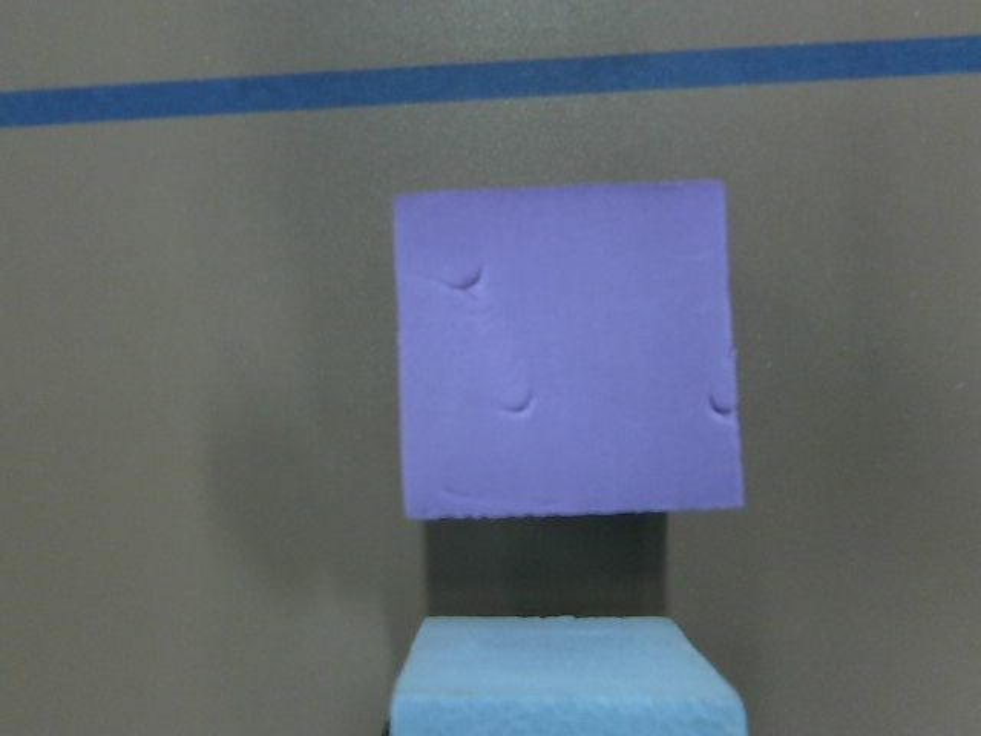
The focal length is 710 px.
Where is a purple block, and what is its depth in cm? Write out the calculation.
Pixel: (567, 356)
Edge pixels: (400, 358), (731, 343)
Size in pixels = sqrt((731 - 400)**2 + (358 - 343)**2) = 331 px
Physical size ~ 6.0 cm
Distance from the camera = focal length * physical size / size in pixels = 710 * 6.0 / 331 = 12.9 cm
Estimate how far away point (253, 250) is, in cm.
19.3
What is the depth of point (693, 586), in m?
0.188
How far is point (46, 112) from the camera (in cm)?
19.6
